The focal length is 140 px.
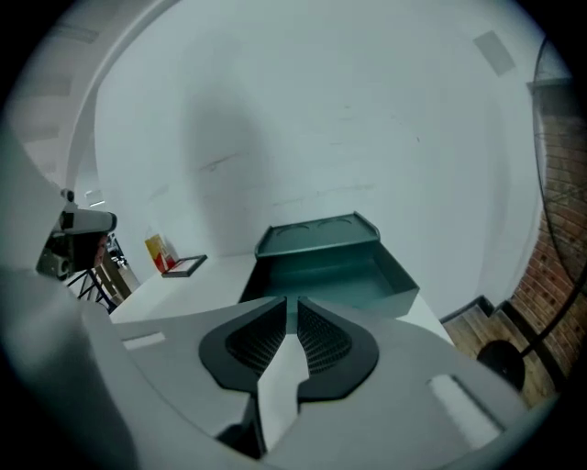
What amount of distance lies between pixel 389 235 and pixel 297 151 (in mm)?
357

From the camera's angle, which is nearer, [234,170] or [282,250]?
[282,250]

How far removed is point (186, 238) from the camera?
0.433 m

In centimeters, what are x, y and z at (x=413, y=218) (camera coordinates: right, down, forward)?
(36.6, -4.4, 35.0)

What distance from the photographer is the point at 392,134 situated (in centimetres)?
27.2

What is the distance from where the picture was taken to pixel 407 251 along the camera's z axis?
0.393 m

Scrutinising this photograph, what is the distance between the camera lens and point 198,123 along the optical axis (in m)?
0.285

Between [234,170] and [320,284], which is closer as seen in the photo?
[320,284]

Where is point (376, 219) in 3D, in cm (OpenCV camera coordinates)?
(23.4, -3.6, 36.1)

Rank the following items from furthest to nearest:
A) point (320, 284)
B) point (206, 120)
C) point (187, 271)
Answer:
point (187, 271), point (206, 120), point (320, 284)

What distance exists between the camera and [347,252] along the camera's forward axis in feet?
0.840

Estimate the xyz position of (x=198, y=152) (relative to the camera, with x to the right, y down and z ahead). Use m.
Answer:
(-0.277, -0.229, 0.320)

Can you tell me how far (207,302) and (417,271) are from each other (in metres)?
0.685

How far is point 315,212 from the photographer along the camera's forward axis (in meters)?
0.367

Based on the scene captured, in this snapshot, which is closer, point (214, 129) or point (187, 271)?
point (214, 129)

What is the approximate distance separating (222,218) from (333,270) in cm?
34.4

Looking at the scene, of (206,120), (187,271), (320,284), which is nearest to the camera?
(320,284)

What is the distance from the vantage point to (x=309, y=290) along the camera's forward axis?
24.7cm

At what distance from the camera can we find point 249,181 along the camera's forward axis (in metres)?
0.347

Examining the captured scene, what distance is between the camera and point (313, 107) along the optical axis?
0.267 m

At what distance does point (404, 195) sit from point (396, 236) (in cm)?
12.8

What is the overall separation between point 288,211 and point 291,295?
21.5 centimetres

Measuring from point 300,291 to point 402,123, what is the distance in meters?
0.488
